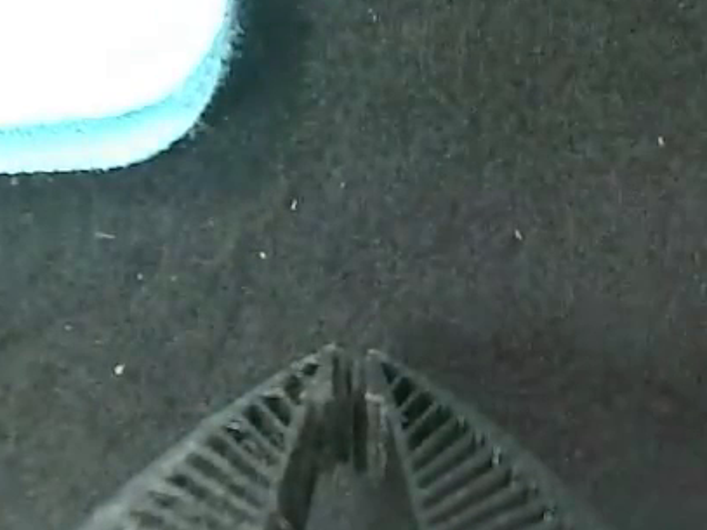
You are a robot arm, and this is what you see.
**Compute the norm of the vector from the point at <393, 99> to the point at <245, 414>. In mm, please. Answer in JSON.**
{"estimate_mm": 64}

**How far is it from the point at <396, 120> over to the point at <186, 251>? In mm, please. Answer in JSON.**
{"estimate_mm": 45}

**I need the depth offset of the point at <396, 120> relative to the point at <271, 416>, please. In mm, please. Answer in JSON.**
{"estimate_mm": 31}

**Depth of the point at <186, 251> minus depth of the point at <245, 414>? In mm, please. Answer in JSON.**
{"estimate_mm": 32}

